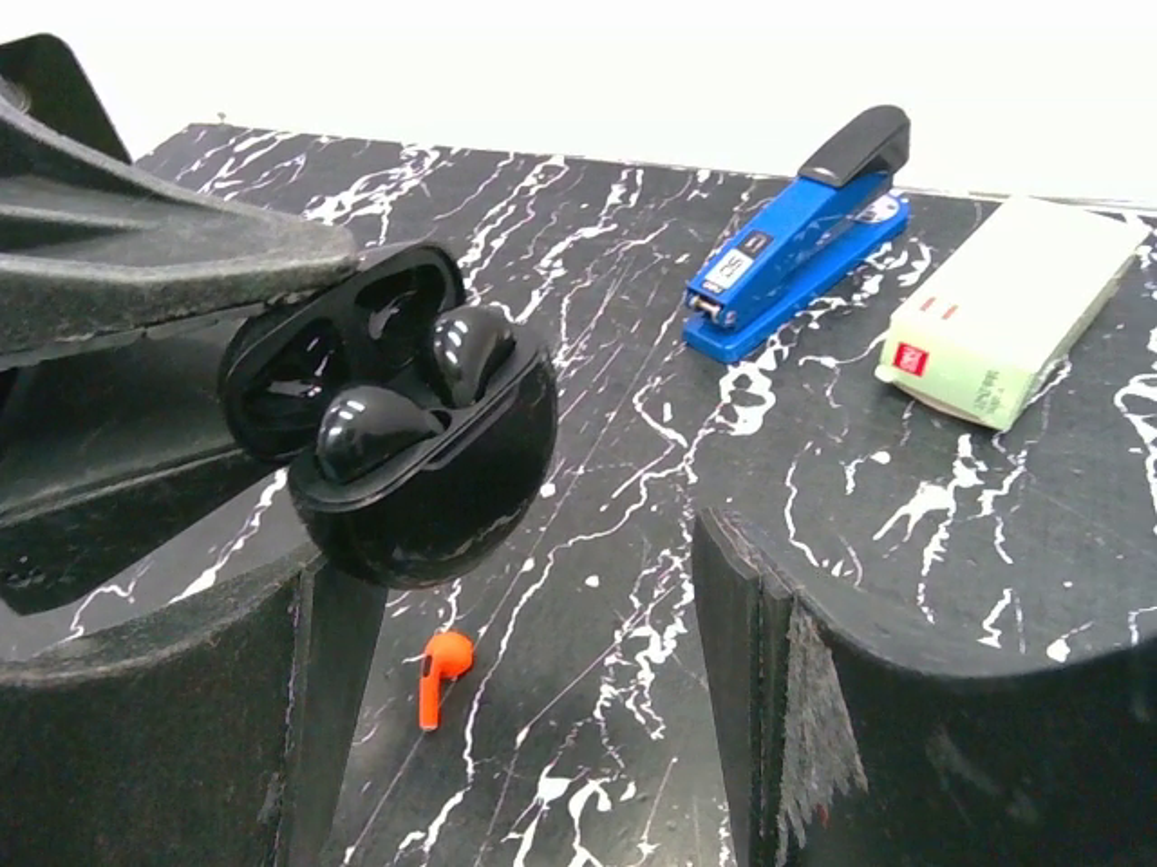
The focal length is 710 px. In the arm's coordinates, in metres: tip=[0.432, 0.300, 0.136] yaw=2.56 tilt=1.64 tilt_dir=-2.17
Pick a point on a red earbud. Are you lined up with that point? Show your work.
Red earbud: at (438, 671)
Where the gripper would land if it went straight down: (541, 520)
Error right in the picture ≈ -0.058 m
Error up in the picture ≈ 0.021 m, after correcting for the viewing angle (in raw pixels, the point is below the landing spot)
Picture right, in the arm's axes = (cos(yaw), sin(yaw)) = (cos(2.56), sin(2.56)) = (-0.836, 0.549)
Picture up, in the arm's axes = (-sin(yaw), cos(yaw)) = (-0.549, -0.836)
Move = error right × picture right + error up × picture up = -0.058 × (-0.836, 0.549) + 0.021 × (-0.549, -0.836) = (0.037, -0.049) m
New position = tip + move = (0.432, 0.300) + (0.037, -0.049) = (0.469, 0.251) m
Distance to move = √(0.037² + (-0.049)²) = 0.061 m
Lined up (within 0.02 m)? 0.061 ≥ 0.02, so no
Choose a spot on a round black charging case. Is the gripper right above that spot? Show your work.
Round black charging case: at (425, 463)
Where the gripper would land if it went straight down: (541, 520)
Error right in the picture ≈ -0.007 m
Error up in the picture ≈ -0.024 m, after correcting for the viewing angle (in raw pixels, the point is above the landing spot)
Picture right, in the arm's axes = (cos(yaw), sin(yaw)) = (cos(2.56), sin(2.56)) = (-0.836, 0.549)
Picture up, in the arm's axes = (-sin(yaw), cos(yaw)) = (-0.549, -0.836)
Move = error right × picture right + error up × picture up = -0.007 × (-0.836, 0.549) + (-0.024) × (-0.549, -0.836) = (0.019, 0.016) m
New position = tip + move = (0.432, 0.300) + (0.019, 0.016) = (0.451, 0.316) m
Distance to move = √(0.019² + 0.016²) = 0.025 m
Lined up (within 0.02 m)? 0.025 ≥ 0.02, so no
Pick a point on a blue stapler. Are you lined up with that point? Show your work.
Blue stapler: at (796, 235)
Where the gripper would land if it went straight down: (541, 520)
Error right in the picture ≈ 0.101 m
Error up in the picture ≈ 0.197 m
Picture right, in the arm's axes = (cos(yaw), sin(yaw)) = (cos(2.56), sin(2.56)) = (-0.836, 0.549)
Picture up, in the arm's axes = (-sin(yaw), cos(yaw)) = (-0.549, -0.836)
Move = error right × picture right + error up × picture up = 0.101 × (-0.836, 0.549) + 0.197 × (-0.549, -0.836) = (-0.193, -0.109) m
New position = tip + move = (0.432, 0.300) + (-0.193, -0.109) = (0.239, 0.191) m
Distance to move = √((-0.193)² + (-0.109)²) = 0.222 m
Lined up (within 0.02 m)? 0.222 ≥ 0.02, so no
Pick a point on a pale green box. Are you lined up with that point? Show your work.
Pale green box: at (1013, 309)
Where the gripper would land if it went straight down: (541, 520)
Error right in the picture ≈ 0.169 m
Error up in the picture ≈ 0.130 m
Picture right, in the arm's axes = (cos(yaw), sin(yaw)) = (cos(2.56), sin(2.56)) = (-0.836, 0.549)
Picture up, in the arm's axes = (-sin(yaw), cos(yaw)) = (-0.549, -0.836)
Move = error right × picture right + error up × picture up = 0.169 × (-0.836, 0.549) + 0.130 × (-0.549, -0.836) = (-0.213, -0.016) m
New position = tip + move = (0.432, 0.300) + (-0.213, -0.016) = (0.219, 0.284) m
Distance to move = √((-0.213)² + (-0.016)²) = 0.214 m
Lined up (within 0.02 m)? 0.214 ≥ 0.02, so no
